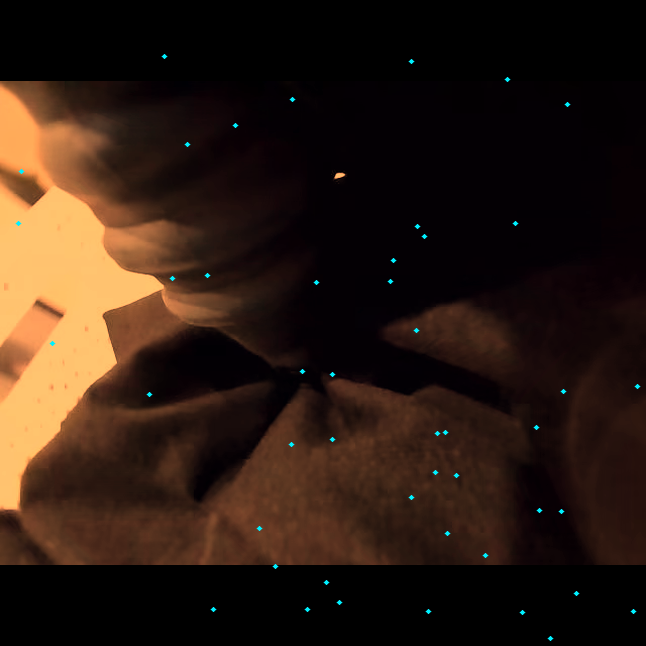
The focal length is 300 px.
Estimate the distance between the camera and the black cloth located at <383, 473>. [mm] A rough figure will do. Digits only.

56

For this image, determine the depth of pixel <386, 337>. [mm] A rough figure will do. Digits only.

71

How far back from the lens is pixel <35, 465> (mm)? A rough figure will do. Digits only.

60

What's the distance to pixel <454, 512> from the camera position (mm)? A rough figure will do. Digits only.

51

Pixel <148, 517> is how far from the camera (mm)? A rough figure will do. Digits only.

56

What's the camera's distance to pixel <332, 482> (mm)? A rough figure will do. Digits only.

56

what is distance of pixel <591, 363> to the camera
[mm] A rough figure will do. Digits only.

56

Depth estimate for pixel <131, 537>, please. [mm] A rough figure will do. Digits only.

53

